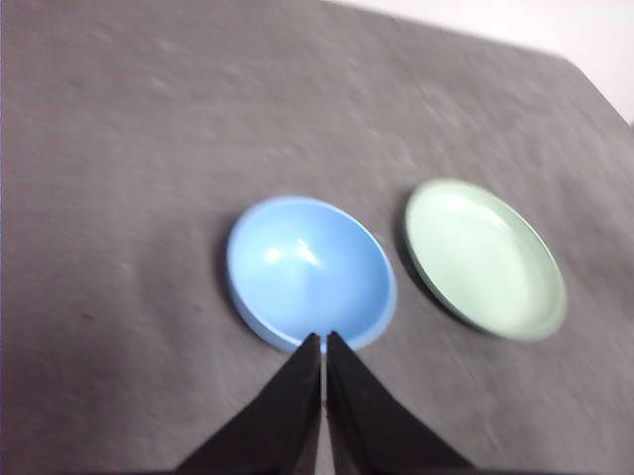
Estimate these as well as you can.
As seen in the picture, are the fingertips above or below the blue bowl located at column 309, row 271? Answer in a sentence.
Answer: The fingertips appear below the blue bowl located at column 309, row 271 in the picture.
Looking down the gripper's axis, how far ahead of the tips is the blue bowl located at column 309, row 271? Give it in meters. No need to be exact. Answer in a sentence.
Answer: The gripper's remaining advance to be level with the blue bowl located at column 309, row 271 is 0.26 m.
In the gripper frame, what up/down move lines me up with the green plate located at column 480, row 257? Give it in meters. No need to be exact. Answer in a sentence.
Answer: The TCP, moving up or down in the end effector's frame to center on the green plate located at column 480, row 257, needs to go 0.13 m down.
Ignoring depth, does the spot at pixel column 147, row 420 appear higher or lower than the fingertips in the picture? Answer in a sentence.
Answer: In the picture, the spot at pixel column 147, row 420 appears lower than the fingertips.
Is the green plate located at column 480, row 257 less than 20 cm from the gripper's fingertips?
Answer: no
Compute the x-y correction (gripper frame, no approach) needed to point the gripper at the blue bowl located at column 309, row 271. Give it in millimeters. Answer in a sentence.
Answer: The sideways and vertical offset from the gripper's axis to the blue bowl located at column 309, row 271 is 14 mm left and 96 mm down.
